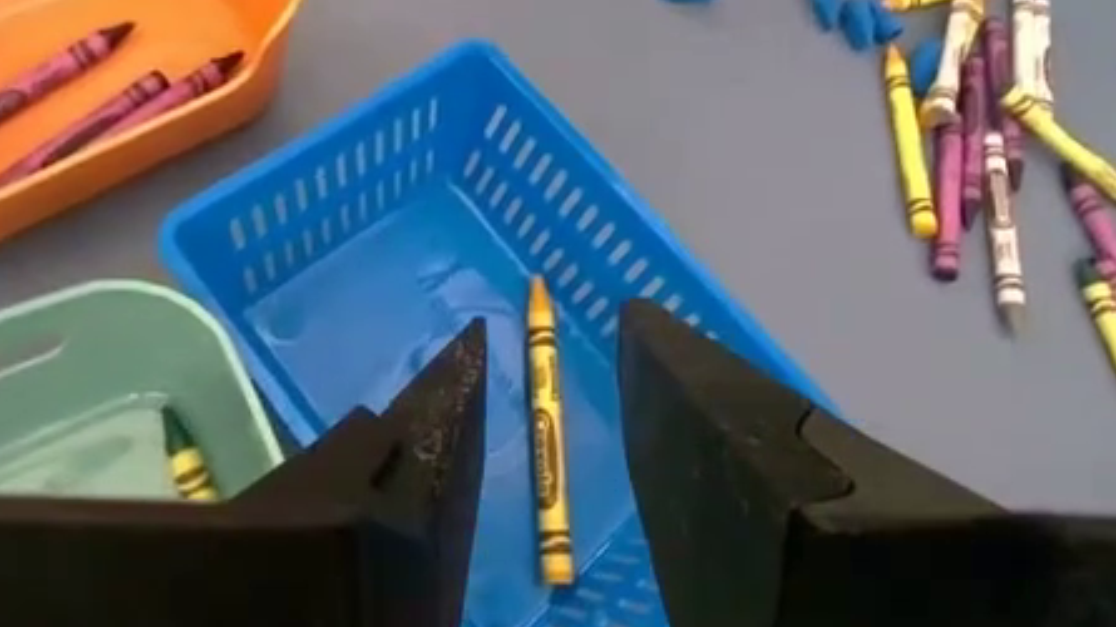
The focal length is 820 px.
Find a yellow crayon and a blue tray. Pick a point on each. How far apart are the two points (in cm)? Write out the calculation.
Yellow crayon: at (540, 312), depth ≈ 26.1 cm
Blue tray: at (374, 239), depth ≈ 27.0 cm
Difference in the image plane ≈ 5.9 cm
Depth difference = 27.0 - 26.1 = 0.9 cm
Distance = √(difference in the image plane² + depth difference²) = √(5.9² + 0.9²) = 6.0 cm
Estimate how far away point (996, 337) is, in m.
0.30
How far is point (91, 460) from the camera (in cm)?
22.3
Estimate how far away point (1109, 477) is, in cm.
28.3
